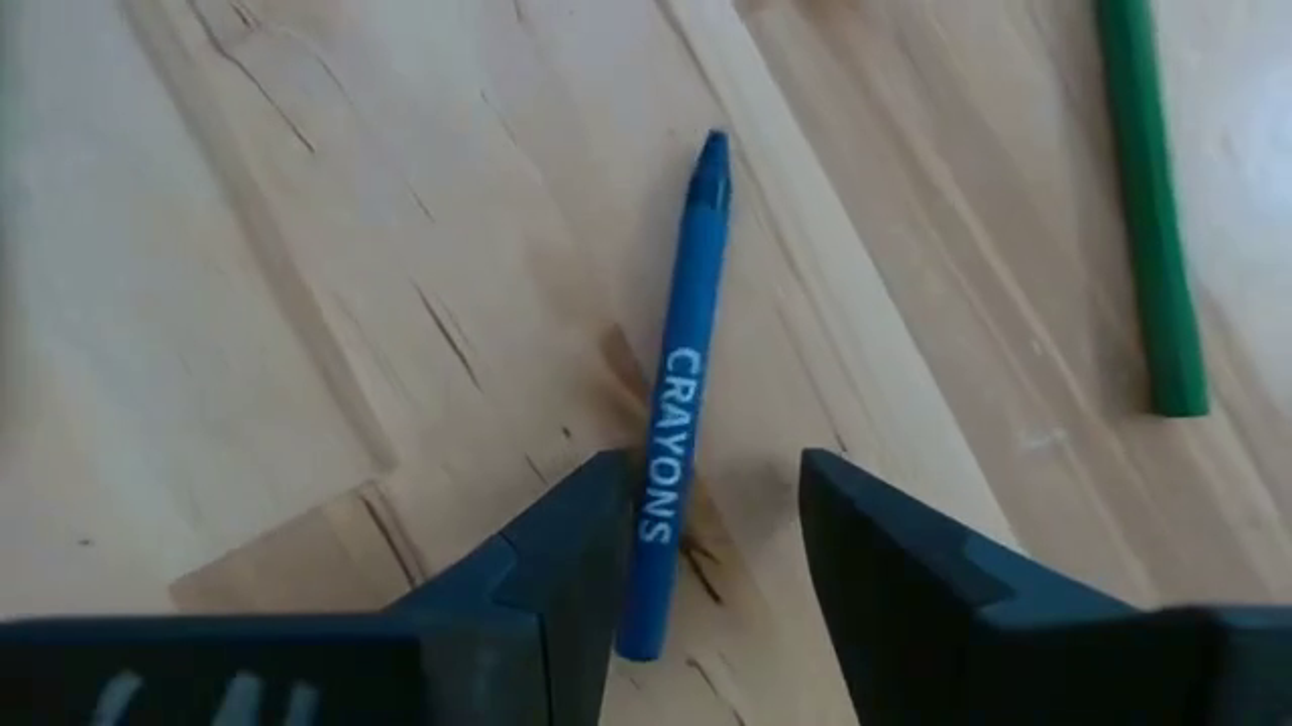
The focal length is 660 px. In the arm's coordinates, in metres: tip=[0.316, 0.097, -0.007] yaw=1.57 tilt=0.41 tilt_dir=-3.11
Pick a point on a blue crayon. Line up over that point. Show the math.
Blue crayon: at (669, 404)
Where the gripper would land: (721, 474)
Gap right in the image ≈ -0.009 m
Gap up in the image ≈ 0.012 m
Image right, in the arm's axes = (cos(yaw), sin(yaw)) = (cos(1.57), sin(1.57)) = (0.001, 1.000)
Image up, in the arm's axes = (-sin(yaw), cos(yaw)) = (-1.000, 0.001)
Move = gap right × image right + gap up × image up = -0.009 × (0.001, 1.000) + 0.012 × (-1.000, 0.001) = (-0.012, -0.009) m
Goal = tip + move = (0.316, 0.097) + (-0.012, -0.009) = (0.304, 0.088) m
Length of the move = √((-0.012)² + (-0.009)²) = 0.015 m
Lined up to begin with (within 0.02 m)? 0.015 < 0.02, so yes
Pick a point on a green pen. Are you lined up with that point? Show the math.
Green pen: at (1145, 202)
Where the gripper would land: (721, 474)
Gap right in the image ≈ 0.074 m
Gap up in the image ≈ 0.047 m
Image right, in the arm's axes = (cos(yaw), sin(yaw)) = (cos(1.57), sin(1.57)) = (0.001, 1.000)
Image up, in the arm's axes = (-sin(yaw), cos(yaw)) = (-1.000, 0.001)
Move = gap right × image right + gap up × image up = 0.074 × (0.001, 1.000) + 0.047 × (-1.000, 0.001) = (-0.047, 0.074) m
Goal = tip + move = (0.316, 0.097) + (-0.047, 0.074) = (0.269, 0.171) m
Length of the move = √((-0.047)² + 0.074²) = 0.088 m
Lined up (within 0.02 m)? 0.088 ≥ 0.02, so no
